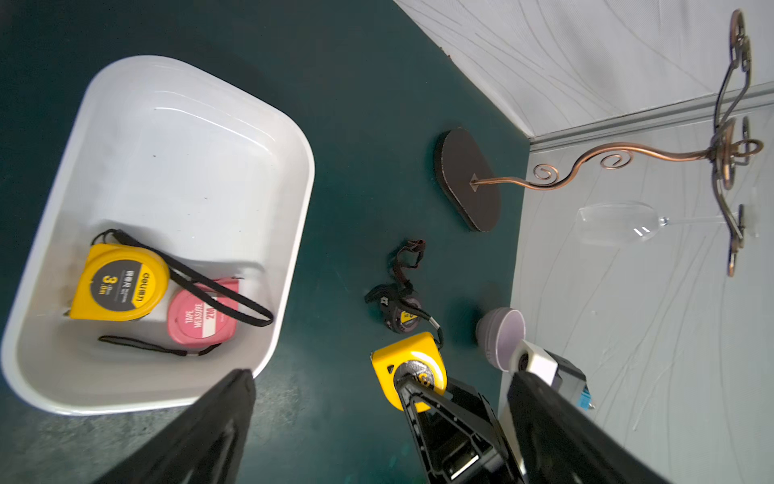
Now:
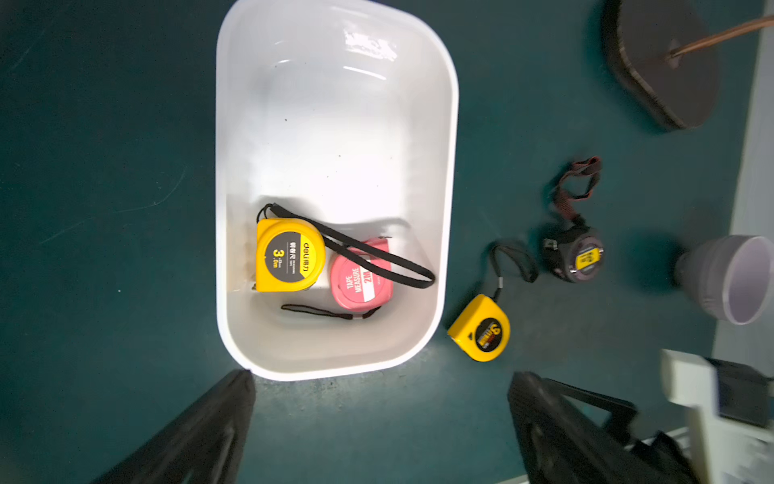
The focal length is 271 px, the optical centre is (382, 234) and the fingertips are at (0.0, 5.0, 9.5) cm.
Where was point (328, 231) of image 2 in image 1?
[176, 265]
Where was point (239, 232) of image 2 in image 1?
[64, 252]
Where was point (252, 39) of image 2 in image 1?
[134, 84]
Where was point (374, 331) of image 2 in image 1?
[206, 368]
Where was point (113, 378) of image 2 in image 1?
out of view
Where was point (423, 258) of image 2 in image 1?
[268, 300]
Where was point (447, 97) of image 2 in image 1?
[304, 175]
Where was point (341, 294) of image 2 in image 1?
[177, 328]
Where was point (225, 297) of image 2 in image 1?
[23, 320]
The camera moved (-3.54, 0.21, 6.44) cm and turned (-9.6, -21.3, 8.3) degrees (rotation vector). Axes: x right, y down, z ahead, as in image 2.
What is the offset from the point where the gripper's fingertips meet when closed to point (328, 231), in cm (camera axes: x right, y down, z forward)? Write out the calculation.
In image 1: (176, 265)
Lens distortion: small
With the camera's turn undone = (176, 265) rotated by (9.6, 21.3, -8.3) degrees = (308, 235)
Disparity in x = 308 − 328 = -20 px
Pixels from centre = 308 − 382 = -74 px
Depth = (focal length × move right − pixels from centre × move ahead) / disparity = (271 × (-3.54) − (-74) × 6.44) / (-20) = (-959.34 − (-476.56)) / (-20) = -482.78 / (-20) = 24.1 cm
Right of the camera = (x − centre x) × depth / focal length = (328 − 382) × 24.1 / 271 = -4.8 cm
Down from the camera = (y − centre y) × depth / focal length = (231 − 234) × 24.1 / 271 = -0.3 cm
Offset = (right, down, depth) − fingertips = (-4.8, -0.3, 24.1) − (0.0, 5.0, 9.5) = (-4.8, -5.3, 14.6) cm
Between the fingers? no
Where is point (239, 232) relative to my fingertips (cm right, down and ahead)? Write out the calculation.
In image 1: (64, 252)
Lens distortion: small
With the camera's turn undone = (64, 252) rotated by (9.6, 21.3, -8.3) degrees = (239, 235)
Disparity in y = 235 − 232 = 3 px, too small to triangulate
Estimated depth ≈ 19.7 cm
Right of the camera = (x − centre x) × depth / focal length = (239 − 382) × 19.7 / 271 = -10.4 cm
Down from the camera = (y − centre y) × depth / focal length = (232 − 234) × 19.7 / 271 = -0.1 cm
Offset = (right, down, depth) − fingertips = (-10.4, -0.1, 19.7) − (0.0, 5.0, 9.5) = (-10.4, -5.1, 10.2) cm
Between the fingers? no
